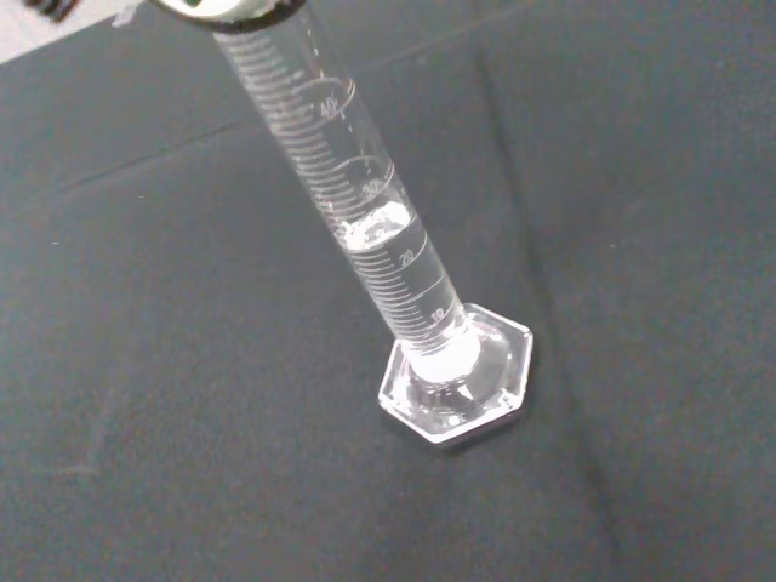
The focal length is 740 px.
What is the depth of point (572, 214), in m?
0.322
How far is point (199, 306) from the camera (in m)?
0.377
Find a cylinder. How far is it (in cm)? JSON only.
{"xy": [289, 69], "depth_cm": 18.3}
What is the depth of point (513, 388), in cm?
26.7
